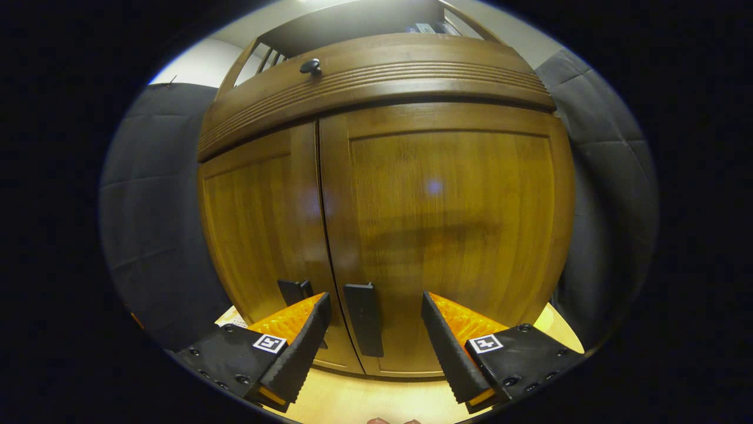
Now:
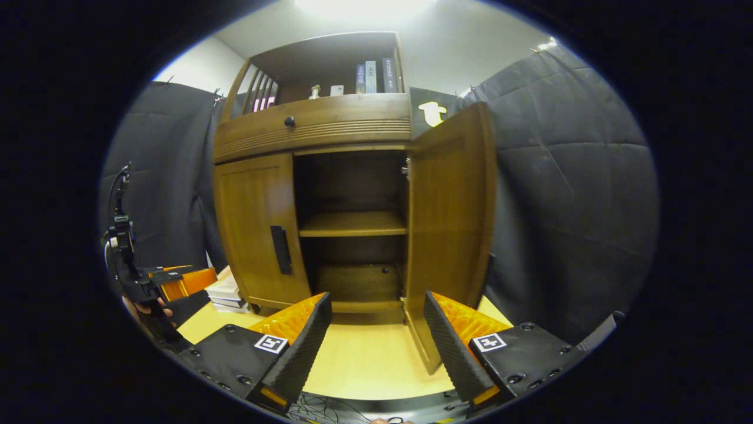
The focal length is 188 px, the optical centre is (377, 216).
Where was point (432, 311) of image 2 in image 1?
on the gripper
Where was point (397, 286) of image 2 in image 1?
hidden
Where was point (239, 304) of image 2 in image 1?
hidden
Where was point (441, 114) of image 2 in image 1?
hidden
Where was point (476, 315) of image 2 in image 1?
on the gripper
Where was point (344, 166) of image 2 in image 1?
hidden
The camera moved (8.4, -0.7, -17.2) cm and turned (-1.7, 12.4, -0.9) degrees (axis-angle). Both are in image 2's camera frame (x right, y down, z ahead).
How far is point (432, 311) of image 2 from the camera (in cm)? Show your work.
In image 1: it moves with the camera, so can't triangulate
Depth by eye ≈ 11.8 cm
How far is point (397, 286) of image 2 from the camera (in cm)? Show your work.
In image 1: hidden, so can't triangulate
Depth by eye ≈ 65.0 cm
